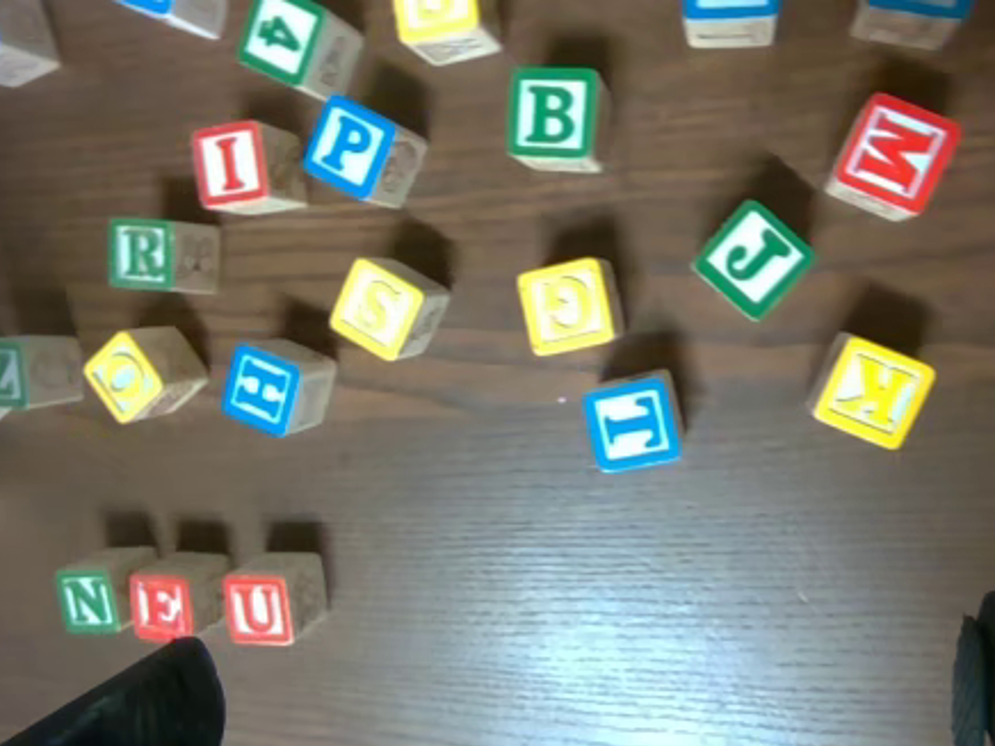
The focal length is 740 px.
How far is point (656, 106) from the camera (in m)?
0.276
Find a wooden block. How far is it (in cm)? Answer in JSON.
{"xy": [144, 373], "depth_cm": 30.7}
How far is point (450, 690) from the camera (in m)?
0.333
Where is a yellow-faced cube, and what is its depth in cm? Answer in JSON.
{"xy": [569, 293], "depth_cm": 26.3}
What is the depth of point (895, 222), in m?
0.264
